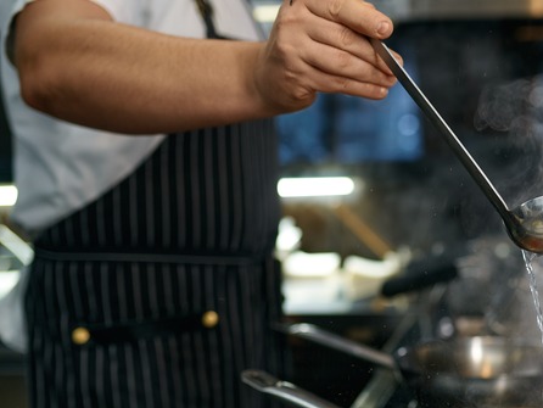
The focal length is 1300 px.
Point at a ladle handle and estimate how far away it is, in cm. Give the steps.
Location: (442, 128)
Endpoints: (374, 39), (510, 217)
Apparent size = √((510 − 374)² + (217 − 39)²) = 224 px
Actual size ≈ 20.7 cm
Distance from the camera = focal length × actual size ÷ apparent size = 1300 × 20.7 ÷ 224 = 120.1 cm
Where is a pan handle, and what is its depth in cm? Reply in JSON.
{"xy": [315, 407], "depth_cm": 128.2}
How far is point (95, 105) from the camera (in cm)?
135.4
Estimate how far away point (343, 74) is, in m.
1.225
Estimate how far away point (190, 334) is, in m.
1.642
